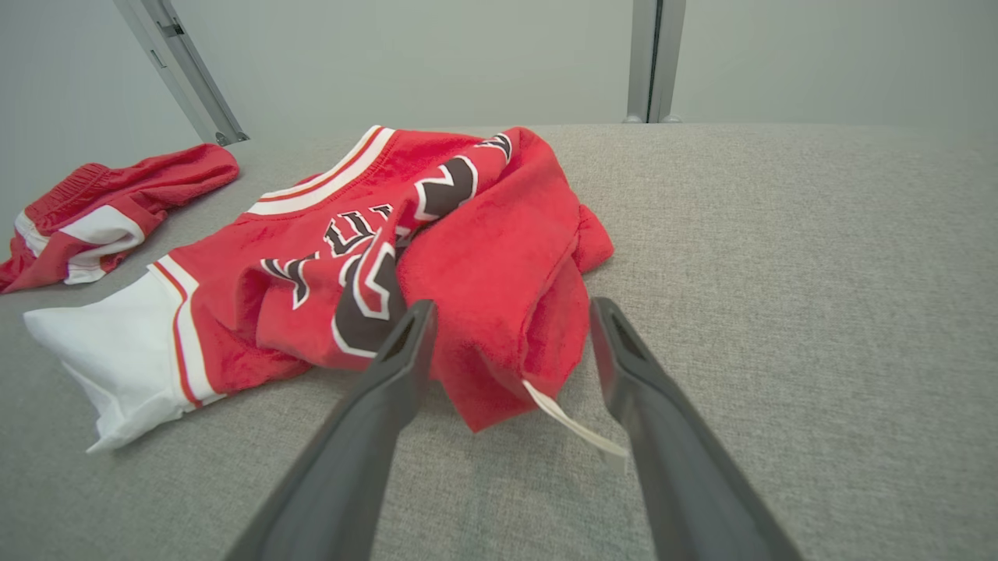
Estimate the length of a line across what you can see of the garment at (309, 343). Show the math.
Actual size ≈ 26.5 cm
Edge pixels: (126, 442), (578, 200)
Size in the image = √((578 - 126)² + (442 - 200)²) = 513 px
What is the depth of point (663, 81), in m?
0.644
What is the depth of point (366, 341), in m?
0.134
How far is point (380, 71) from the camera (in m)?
0.769
